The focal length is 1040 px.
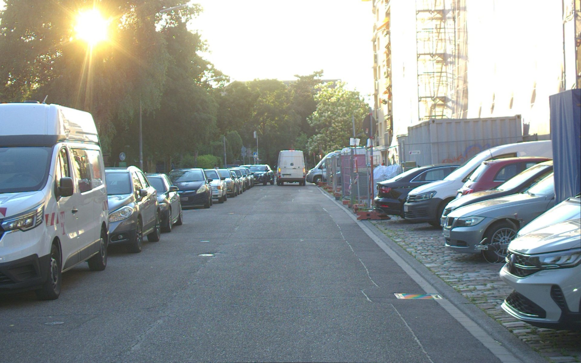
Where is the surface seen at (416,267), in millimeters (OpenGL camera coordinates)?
(1981, -1384, -16112)

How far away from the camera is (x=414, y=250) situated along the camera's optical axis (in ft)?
60.9

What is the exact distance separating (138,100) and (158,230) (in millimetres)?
23556

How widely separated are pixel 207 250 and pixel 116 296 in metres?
6.49

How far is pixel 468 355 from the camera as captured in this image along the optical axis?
8659 mm

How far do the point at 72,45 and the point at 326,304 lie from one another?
34.8 m

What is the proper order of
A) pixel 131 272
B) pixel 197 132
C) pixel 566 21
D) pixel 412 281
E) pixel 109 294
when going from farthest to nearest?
pixel 197 132, pixel 566 21, pixel 131 272, pixel 412 281, pixel 109 294

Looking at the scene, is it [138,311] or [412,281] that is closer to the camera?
[138,311]

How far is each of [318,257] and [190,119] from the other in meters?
44.2

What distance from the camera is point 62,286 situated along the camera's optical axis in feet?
39.9

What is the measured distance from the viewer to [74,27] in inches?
1673

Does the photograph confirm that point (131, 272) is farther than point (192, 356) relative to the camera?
Yes

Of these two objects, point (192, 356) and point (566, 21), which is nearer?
point (192, 356)

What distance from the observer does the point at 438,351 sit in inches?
347

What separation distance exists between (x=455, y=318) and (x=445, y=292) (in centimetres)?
216

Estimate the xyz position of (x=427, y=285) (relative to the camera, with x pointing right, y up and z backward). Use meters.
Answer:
(1.86, -1.43, -13.92)

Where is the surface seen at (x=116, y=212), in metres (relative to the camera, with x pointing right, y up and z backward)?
(-2.71, -0.55, -16.29)

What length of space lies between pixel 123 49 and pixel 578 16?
1936cm

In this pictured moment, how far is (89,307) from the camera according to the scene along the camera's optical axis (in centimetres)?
1159

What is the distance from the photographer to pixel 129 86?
43212 millimetres

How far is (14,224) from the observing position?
451 inches

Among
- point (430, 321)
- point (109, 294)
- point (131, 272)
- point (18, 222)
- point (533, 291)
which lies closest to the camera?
point (533, 291)

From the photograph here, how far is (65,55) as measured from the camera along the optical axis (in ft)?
138
